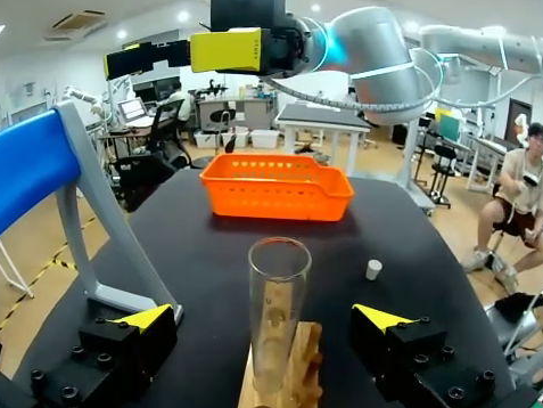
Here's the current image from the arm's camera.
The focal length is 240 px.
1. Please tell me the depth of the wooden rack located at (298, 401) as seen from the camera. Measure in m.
0.167 m
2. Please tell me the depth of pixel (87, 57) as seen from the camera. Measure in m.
3.370 m
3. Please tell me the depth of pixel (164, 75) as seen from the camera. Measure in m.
4.759 m
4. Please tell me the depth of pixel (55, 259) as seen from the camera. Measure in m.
1.305 m
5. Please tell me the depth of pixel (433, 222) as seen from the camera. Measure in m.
1.918 m
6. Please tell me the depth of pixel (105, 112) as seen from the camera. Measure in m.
2.028 m
